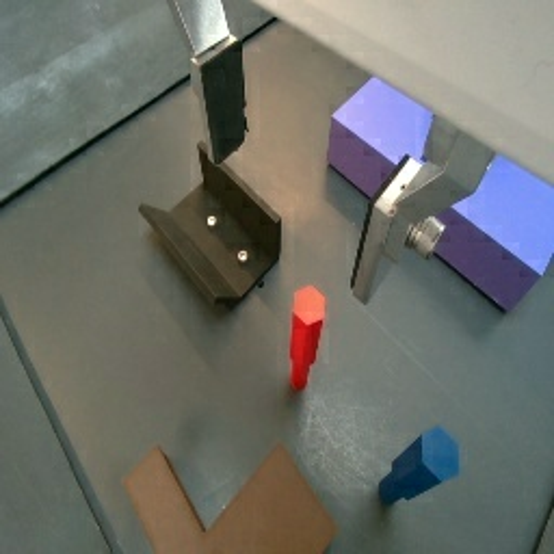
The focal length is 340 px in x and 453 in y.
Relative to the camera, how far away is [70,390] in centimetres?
30.1

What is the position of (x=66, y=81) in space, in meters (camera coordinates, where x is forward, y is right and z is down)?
(0.417, -0.255, -0.183)

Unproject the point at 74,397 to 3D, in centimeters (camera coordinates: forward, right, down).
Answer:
(29.9, -17.5, 8.1)

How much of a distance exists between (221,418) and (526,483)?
251mm

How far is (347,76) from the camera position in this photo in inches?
19.68

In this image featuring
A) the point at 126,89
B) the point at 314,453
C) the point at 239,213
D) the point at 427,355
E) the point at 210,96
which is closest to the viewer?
the point at 210,96

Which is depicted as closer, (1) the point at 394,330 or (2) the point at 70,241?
(1) the point at 394,330

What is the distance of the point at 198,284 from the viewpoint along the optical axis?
307mm

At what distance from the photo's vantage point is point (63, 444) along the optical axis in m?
0.283

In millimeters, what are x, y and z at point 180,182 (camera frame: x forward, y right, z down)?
(409, -110, -85)

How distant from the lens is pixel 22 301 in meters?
0.340

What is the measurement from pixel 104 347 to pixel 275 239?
18.1cm

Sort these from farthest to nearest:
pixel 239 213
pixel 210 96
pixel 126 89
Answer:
pixel 126 89
pixel 239 213
pixel 210 96

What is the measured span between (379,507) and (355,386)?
0.244 ft

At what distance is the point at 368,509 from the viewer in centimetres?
26.1

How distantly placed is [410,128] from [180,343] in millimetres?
295

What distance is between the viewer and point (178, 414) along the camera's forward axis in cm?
29.2

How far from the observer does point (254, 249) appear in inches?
14.15

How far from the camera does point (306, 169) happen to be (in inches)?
16.43

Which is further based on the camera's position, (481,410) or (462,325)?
(462,325)

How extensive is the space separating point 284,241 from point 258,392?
130 mm

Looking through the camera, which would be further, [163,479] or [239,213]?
[239,213]

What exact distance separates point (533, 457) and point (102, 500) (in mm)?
351
